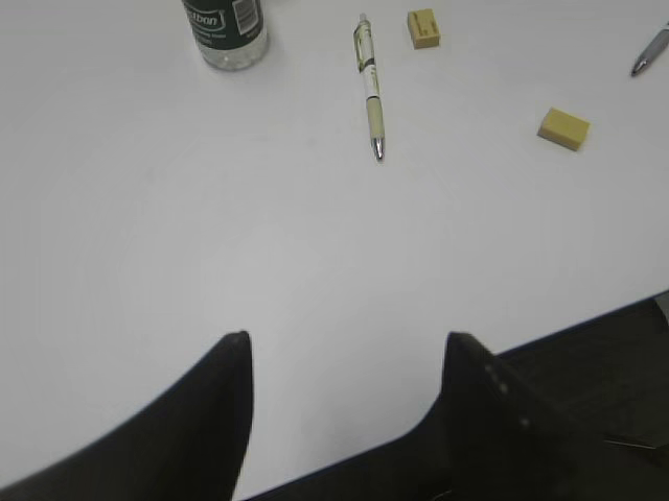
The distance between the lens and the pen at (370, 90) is 40.9 cm.
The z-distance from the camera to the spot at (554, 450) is 7.2 cm.
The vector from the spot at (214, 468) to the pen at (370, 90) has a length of 35.7 cm.
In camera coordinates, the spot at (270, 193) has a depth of 37.8 cm.
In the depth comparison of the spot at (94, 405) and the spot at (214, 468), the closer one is the spot at (214, 468).
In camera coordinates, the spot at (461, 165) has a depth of 38.5 cm.
